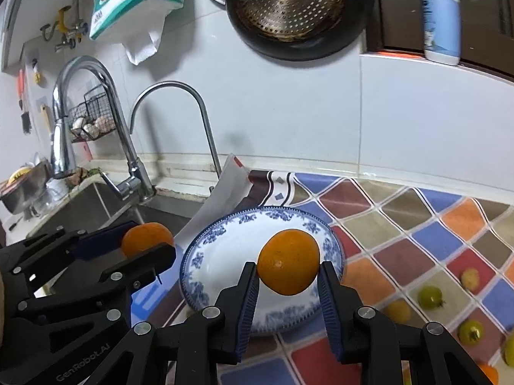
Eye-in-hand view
Q1. If the image were rotated 90 degrees counterclockwise, would the faucet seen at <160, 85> be above or below the yellowish fruit seen at <289, 258>?
[A] below
[B] above
A1. A

Q2. To pass between the yellowish fruit seen at <289, 258> and the faucet without going around either, which side of the yellowish fruit seen at <289, 258> should the fingers skim past, left or right?
[A] left
[B] right
A2. A

Q3. Making a collage where they overlap and the real depth order is kept, which of the faucet or the yellowish fruit seen at <289, 258> goes behind?
[A] the faucet
[B] the yellowish fruit
A3. A

Q4. Adding atmospheric haze in post, where far objects fade toward gray, which of the yellowish fruit seen at <289, 258> or the faucet would fade more toward gray?
[A] the faucet
[B] the yellowish fruit
A4. A

Q5. With y measured upward from the image's bottom edge, which of the faucet or the yellowish fruit seen at <289, 258> comes first when sorting by y descending?
[A] the yellowish fruit
[B] the faucet
A5. B

